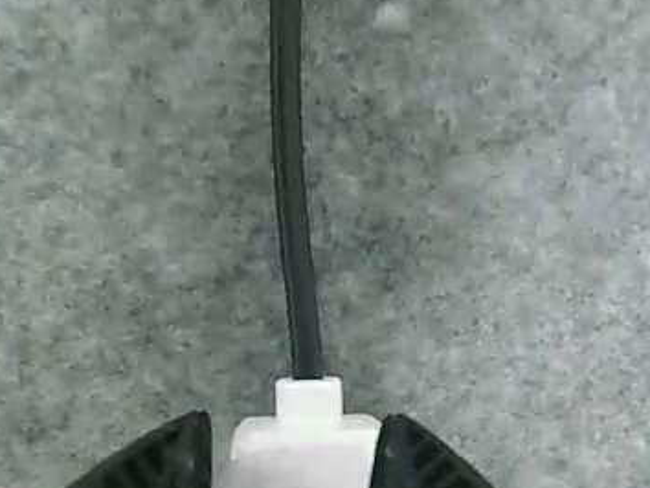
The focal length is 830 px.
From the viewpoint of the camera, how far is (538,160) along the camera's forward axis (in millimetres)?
160

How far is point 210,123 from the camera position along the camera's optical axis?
0.150 metres

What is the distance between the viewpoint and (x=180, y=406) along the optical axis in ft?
0.499

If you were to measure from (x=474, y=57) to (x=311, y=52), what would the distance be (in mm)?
30

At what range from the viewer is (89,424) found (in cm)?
15.0

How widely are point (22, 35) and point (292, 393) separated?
0.078m

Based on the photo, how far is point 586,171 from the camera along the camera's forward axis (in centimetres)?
16.2

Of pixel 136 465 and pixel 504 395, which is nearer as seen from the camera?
pixel 136 465

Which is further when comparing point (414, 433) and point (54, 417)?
point (54, 417)

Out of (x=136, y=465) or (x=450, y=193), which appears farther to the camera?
(x=450, y=193)

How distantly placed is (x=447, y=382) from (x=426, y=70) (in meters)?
0.058

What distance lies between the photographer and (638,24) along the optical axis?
6.37 inches

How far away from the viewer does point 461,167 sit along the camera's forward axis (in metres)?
0.158

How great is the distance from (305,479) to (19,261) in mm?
65

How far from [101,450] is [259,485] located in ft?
0.130

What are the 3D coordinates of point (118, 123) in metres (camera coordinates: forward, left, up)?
(0.148, 0.037, 0.021)

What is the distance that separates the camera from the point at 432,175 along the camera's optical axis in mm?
157

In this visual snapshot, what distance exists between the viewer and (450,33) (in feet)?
0.512

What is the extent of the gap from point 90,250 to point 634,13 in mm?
108

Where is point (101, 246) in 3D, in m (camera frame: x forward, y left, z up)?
(0.148, 0.040, 0.000)

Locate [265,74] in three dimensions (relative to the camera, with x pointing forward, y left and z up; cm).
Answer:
(15.1, 1.1, 3.0)
